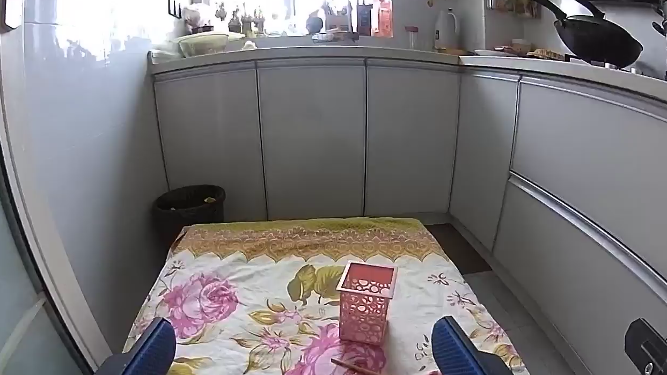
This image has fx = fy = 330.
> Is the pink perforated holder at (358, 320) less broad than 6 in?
Yep.
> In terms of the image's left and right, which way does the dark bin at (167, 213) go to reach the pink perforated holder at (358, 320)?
right
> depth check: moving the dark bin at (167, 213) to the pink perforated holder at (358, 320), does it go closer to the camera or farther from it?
closer
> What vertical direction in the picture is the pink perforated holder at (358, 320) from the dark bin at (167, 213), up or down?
down
